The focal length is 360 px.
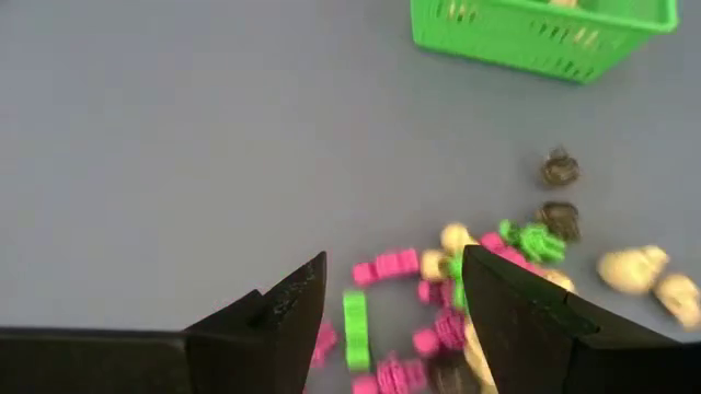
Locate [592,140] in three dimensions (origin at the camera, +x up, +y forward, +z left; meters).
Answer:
(0.039, 0.225, -0.152)

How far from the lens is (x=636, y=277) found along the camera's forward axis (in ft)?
0.568

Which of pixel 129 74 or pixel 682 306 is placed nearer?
pixel 682 306

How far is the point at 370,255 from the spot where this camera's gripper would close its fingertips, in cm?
8.6

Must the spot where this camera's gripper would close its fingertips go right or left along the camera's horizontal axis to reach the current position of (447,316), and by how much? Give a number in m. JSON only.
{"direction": "right", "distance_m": 0.036}

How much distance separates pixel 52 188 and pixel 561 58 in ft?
1.087

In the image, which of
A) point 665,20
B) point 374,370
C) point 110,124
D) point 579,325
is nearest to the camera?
point 579,325

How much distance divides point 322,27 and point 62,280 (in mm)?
235

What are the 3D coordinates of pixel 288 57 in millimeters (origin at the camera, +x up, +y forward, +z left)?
(105, 258, 48)

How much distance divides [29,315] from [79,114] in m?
0.132

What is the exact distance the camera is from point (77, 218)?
0.207 m

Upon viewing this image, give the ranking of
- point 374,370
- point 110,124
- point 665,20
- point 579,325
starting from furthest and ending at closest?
1. point 110,124
2. point 665,20
3. point 374,370
4. point 579,325

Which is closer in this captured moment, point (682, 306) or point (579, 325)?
point (579, 325)

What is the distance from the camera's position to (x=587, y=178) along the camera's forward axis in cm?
21.4

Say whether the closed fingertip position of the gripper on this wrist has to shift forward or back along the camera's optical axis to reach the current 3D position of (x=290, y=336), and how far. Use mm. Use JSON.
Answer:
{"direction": "back", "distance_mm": 40}

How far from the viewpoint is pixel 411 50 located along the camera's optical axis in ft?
0.851

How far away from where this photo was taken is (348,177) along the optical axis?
21.6 centimetres

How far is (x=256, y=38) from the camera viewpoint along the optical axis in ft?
0.876

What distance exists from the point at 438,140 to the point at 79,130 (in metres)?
0.237

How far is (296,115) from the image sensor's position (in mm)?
236

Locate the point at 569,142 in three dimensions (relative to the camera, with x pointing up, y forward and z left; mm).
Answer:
(37, 224, -137)

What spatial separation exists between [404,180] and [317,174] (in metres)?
0.053

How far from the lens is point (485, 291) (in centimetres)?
8.8

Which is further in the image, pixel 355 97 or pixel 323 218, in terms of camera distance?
pixel 355 97

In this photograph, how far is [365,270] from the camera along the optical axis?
0.183 m

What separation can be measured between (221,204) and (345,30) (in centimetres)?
16.2

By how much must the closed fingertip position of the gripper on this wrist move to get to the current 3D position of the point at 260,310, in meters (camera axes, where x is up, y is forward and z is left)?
(-0.001, -0.044, 0.027)
